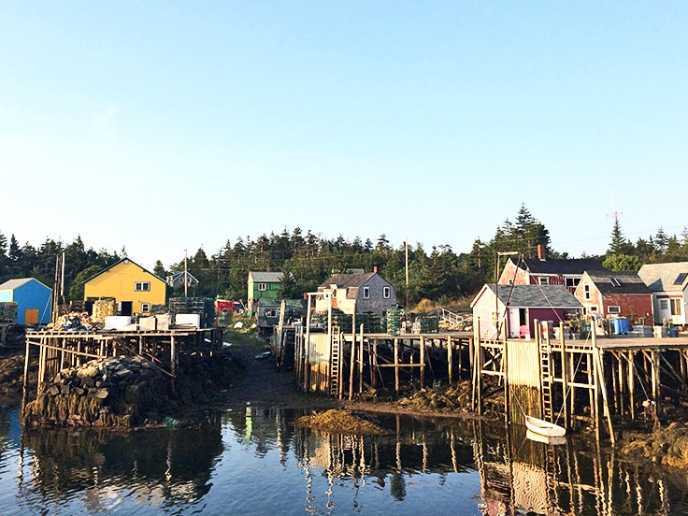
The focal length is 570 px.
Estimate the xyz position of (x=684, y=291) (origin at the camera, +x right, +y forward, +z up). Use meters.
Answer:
(29.02, 49.15, -2.84)

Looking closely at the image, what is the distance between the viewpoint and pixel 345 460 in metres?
24.4

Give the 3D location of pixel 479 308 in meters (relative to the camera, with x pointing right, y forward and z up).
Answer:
(9.90, 42.15, -3.75)

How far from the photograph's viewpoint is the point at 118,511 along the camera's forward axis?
18.7 metres

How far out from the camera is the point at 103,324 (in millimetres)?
42172

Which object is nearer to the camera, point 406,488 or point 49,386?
point 406,488

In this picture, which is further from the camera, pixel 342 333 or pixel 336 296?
pixel 336 296

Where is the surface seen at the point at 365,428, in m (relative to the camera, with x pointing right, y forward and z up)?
(1.09, 28.58, -8.51)

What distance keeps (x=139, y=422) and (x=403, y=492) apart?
52.4ft

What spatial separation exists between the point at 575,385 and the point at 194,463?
676 inches

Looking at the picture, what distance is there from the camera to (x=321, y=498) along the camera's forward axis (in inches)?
796

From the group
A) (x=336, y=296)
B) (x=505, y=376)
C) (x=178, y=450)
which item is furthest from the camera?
(x=336, y=296)

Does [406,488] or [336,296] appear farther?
[336,296]

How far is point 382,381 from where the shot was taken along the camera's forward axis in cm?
3675

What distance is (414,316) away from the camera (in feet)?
194

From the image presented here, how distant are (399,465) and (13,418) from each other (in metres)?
23.3

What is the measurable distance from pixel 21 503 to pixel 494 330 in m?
29.2

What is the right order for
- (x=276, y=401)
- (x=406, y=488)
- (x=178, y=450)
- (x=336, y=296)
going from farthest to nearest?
1. (x=336, y=296)
2. (x=276, y=401)
3. (x=178, y=450)
4. (x=406, y=488)

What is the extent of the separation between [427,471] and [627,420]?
410 inches

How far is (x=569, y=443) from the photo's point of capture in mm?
25333

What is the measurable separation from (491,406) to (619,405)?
685cm

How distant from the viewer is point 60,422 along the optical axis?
98.2 feet

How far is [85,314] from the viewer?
45173 millimetres
